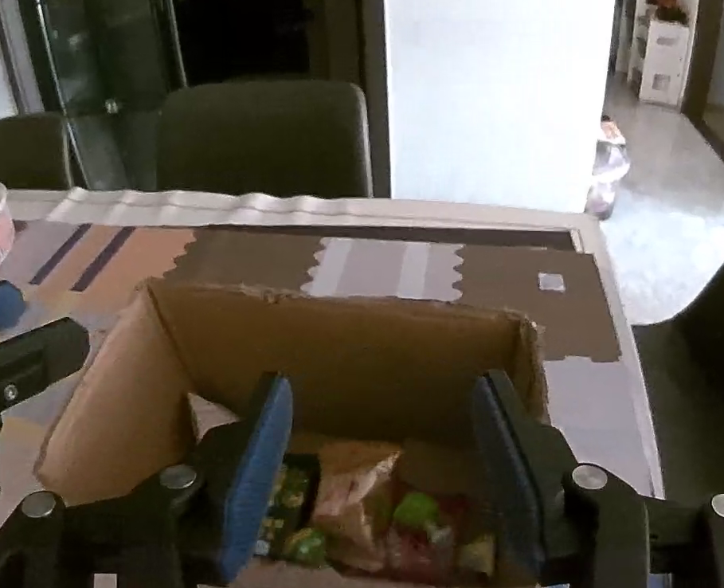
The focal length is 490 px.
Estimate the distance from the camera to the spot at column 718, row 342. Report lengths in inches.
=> 23.0
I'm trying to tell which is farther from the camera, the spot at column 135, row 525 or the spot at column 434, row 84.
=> spot at column 434, row 84
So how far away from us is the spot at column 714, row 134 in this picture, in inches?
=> 93.4
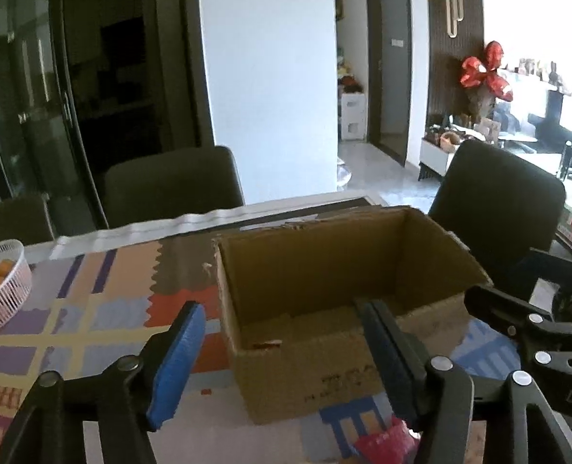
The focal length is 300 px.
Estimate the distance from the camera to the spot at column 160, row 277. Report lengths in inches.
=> 18.7
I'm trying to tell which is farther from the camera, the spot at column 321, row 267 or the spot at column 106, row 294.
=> spot at column 106, row 294
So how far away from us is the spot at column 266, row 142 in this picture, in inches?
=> 53.5
